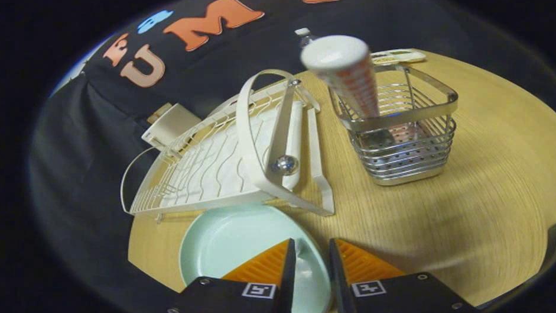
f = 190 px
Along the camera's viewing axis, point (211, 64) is 0.596m out.
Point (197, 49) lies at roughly 0.547m from the camera.
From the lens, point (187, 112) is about 0.641m away.
